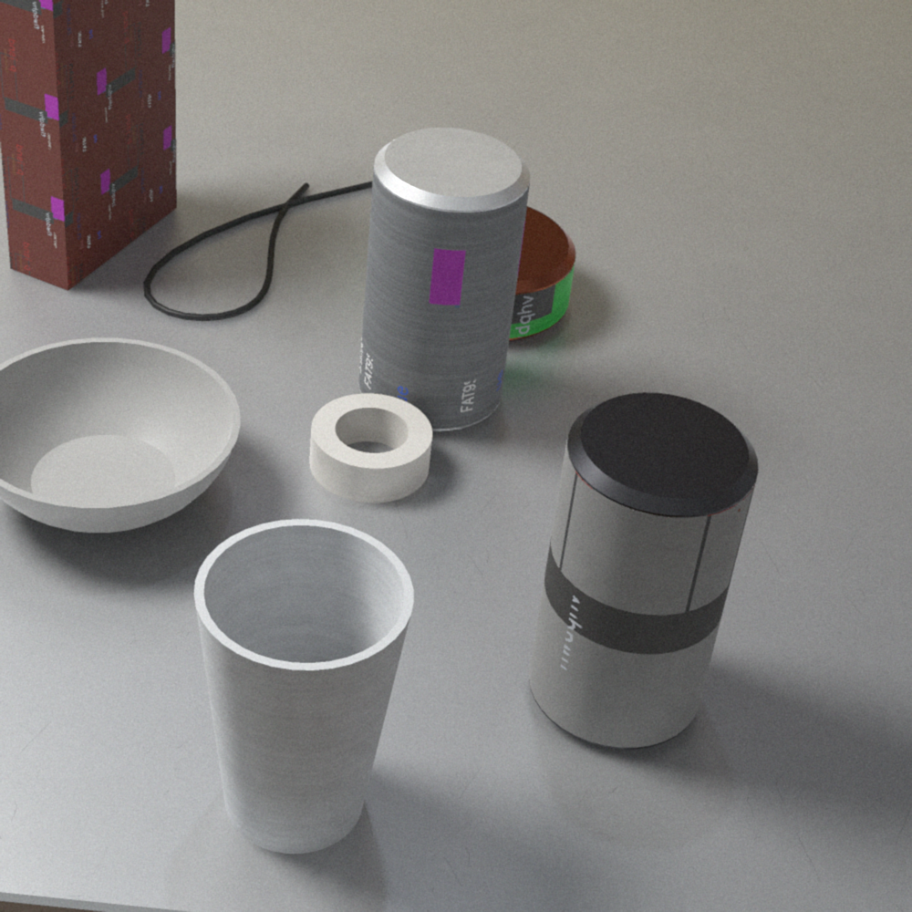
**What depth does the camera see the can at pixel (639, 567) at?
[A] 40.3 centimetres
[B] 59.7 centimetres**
[B]

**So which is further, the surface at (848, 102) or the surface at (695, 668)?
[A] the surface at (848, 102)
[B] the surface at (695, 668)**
[A]

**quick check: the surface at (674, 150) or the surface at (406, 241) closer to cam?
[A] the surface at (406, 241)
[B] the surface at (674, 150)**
[A]

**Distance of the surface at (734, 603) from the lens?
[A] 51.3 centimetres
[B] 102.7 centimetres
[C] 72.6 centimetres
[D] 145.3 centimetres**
[C]

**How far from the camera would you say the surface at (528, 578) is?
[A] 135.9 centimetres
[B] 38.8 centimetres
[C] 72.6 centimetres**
[C]

